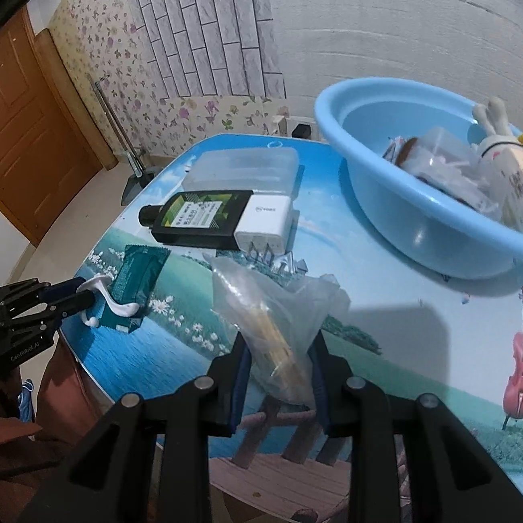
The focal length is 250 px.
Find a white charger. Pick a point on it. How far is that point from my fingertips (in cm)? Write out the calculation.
Where the fingertips would meet: at (282, 339), depth ≈ 12.9 cm
White charger: at (266, 220), depth ≈ 18.7 cm
Forward = object depth - fingertip depth = 18.7 - 12.9 = 5.8 cm
Right of the fingertips ≈ -1.2 cm
Down from the fingertips ≈ -7.5 cm
Distance = √(forward² + right² + down²) = √(5.8² + (-1.2)² + (-7.5)²) = 9.6 cm
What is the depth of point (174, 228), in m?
0.20
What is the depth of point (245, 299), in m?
0.13
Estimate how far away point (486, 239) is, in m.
0.08
